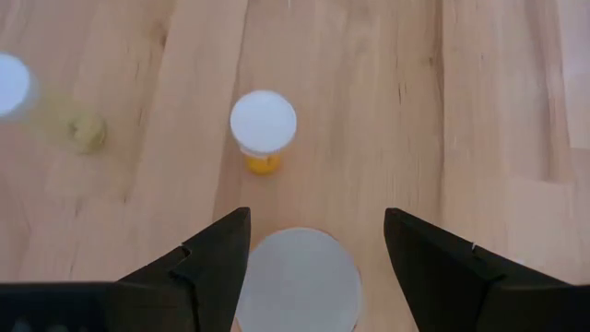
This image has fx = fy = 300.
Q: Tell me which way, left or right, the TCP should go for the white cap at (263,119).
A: left
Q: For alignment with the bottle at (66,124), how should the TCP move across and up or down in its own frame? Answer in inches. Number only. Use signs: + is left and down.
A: +4.9, -1.0
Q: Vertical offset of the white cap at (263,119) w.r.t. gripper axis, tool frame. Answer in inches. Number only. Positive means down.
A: -1.3
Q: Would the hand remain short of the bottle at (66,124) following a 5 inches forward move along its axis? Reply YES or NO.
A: NO.
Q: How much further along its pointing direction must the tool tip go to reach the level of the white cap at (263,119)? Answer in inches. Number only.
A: 0.9
